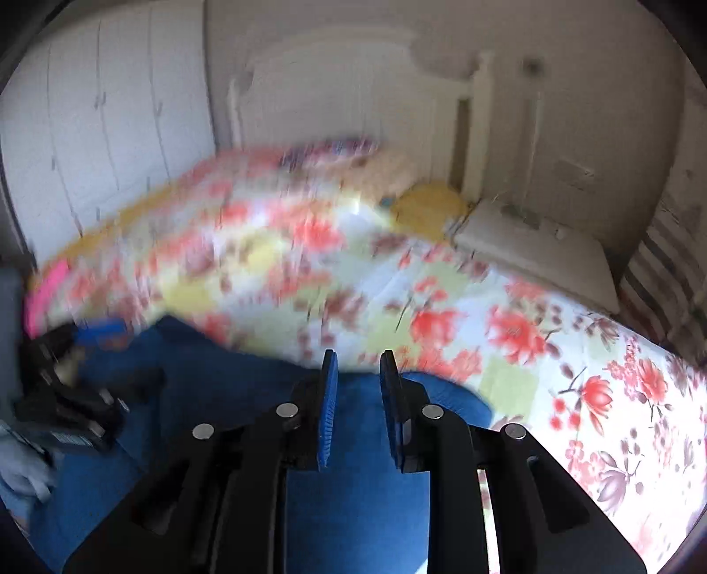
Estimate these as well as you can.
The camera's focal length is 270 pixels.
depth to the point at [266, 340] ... 10.2 inches
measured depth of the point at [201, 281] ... 11.8 inches
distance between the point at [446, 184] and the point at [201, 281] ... 37.1 inches
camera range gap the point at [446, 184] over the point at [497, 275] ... 24.7 inches
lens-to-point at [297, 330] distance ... 10.6 inches
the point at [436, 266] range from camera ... 13.5 inches
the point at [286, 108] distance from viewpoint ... 44.9 inches
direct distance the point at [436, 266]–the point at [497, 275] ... 3.4 inches
